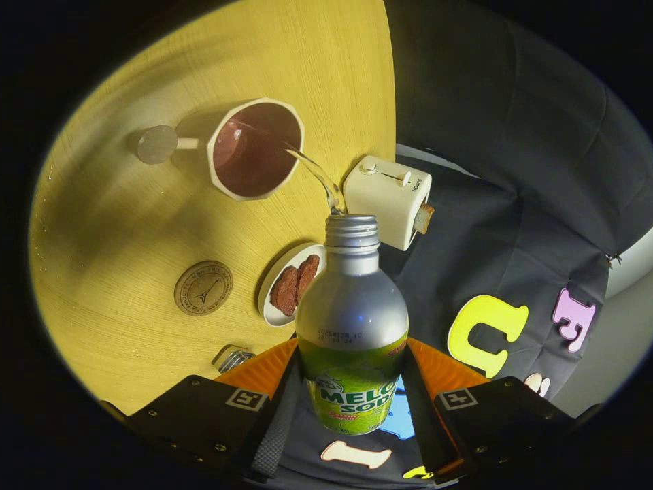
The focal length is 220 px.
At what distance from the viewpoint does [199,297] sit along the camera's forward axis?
0.26 metres

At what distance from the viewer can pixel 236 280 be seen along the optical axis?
1.039ft

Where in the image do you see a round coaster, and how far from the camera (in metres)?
(203, 288), 0.264 metres

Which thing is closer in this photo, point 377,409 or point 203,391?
point 203,391

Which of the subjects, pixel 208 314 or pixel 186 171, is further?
pixel 208 314

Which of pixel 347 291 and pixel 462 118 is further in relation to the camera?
pixel 462 118

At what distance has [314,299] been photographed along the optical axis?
0.10 metres

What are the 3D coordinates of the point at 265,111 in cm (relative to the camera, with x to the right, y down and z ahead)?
(-5.1, -11.8, 13.9)

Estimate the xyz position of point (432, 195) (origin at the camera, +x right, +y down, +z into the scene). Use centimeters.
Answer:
(38.7, -21.6, 74.5)

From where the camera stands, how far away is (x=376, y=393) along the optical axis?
0.319 feet

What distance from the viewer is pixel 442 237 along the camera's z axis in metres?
0.68

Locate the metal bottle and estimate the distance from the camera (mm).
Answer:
(352, 320), 93 mm

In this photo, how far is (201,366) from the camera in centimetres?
30.7

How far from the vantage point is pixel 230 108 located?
0.11 m

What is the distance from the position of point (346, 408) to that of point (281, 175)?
194 millimetres

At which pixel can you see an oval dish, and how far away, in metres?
(279, 318), 0.422 metres

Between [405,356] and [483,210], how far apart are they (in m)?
0.81

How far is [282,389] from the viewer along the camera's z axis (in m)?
0.08

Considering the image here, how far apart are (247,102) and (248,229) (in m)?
0.21

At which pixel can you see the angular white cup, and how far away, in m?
(255, 150), 0.181 m

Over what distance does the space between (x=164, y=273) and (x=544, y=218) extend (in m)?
1.18
